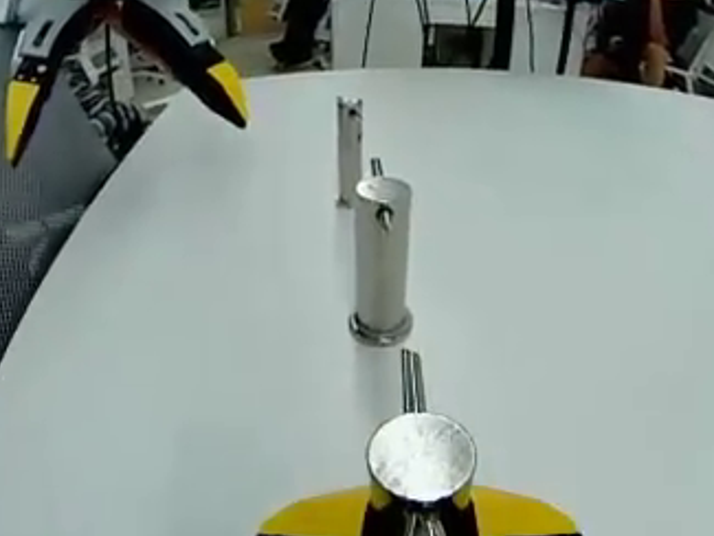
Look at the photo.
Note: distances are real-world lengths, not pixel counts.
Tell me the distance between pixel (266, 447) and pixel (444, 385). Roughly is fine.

7 centimetres.

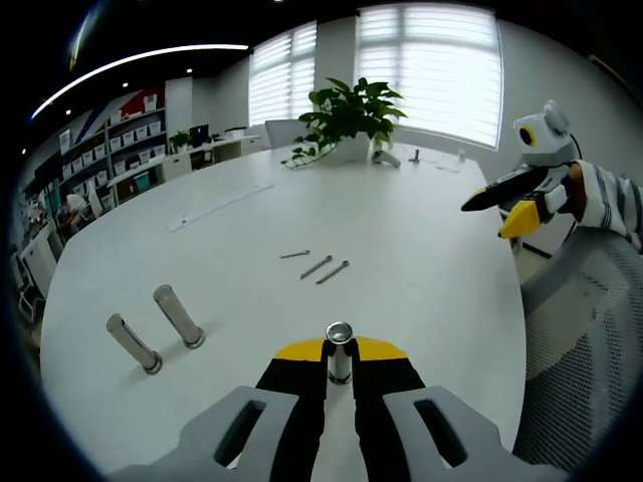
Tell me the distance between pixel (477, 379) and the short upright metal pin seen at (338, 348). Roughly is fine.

14 centimetres.

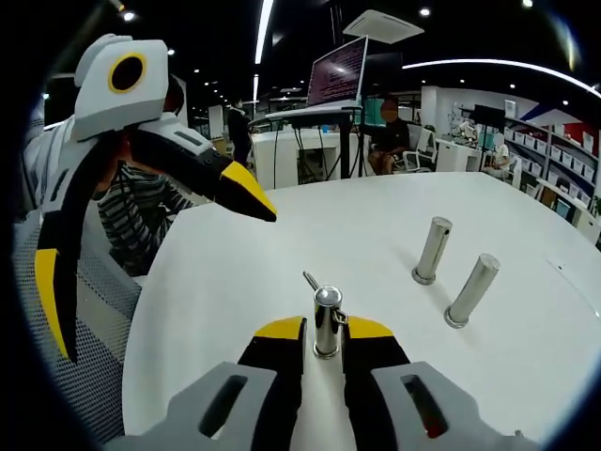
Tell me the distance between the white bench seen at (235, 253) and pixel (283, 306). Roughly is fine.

10 centimetres.

